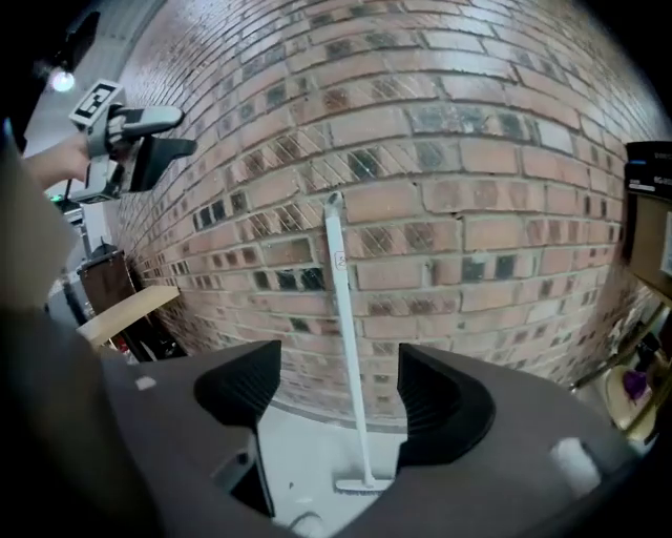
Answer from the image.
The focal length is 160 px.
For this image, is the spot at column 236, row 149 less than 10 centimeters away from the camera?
No.
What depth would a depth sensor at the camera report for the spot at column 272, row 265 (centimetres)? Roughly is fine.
32
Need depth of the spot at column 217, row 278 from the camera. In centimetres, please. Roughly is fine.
39
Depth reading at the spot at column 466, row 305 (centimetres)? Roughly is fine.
24
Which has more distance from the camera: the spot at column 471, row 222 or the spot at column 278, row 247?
spot at column 278, row 247
